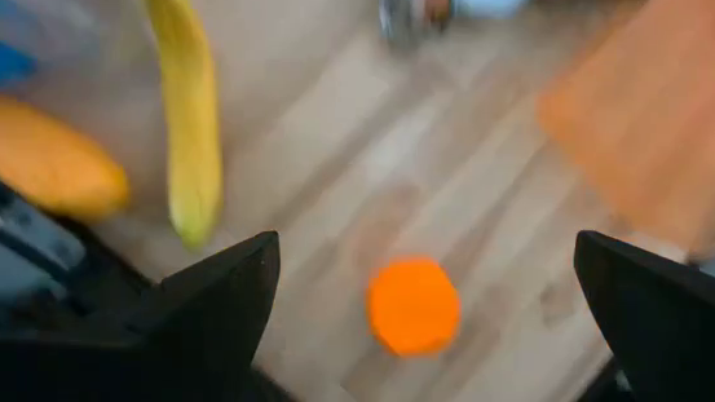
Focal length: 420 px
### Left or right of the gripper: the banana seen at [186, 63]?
The banana seen at [186, 63]? left.

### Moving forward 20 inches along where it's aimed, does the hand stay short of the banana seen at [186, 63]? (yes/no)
No

